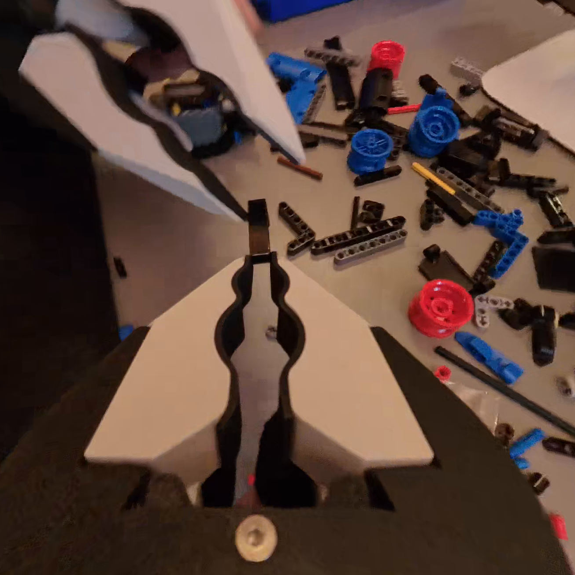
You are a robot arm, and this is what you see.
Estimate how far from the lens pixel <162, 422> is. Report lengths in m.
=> Approx. 0.067 m.
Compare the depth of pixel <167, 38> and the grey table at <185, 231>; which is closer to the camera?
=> Pixel <167, 38>.
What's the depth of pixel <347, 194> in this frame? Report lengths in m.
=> Approx. 0.278 m.
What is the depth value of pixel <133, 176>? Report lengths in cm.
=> Approx. 27.7 cm.
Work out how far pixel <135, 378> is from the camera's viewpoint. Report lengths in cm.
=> Approx. 7.6 cm.
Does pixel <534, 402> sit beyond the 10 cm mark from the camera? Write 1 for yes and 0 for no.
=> 1
